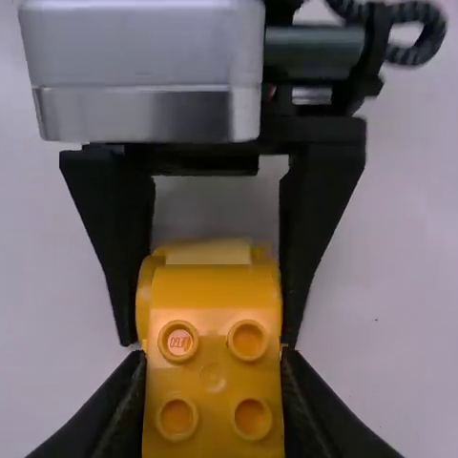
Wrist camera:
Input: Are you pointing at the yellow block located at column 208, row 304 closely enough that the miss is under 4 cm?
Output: Yes
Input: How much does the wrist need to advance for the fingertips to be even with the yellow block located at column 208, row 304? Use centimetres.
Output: 0.6 cm
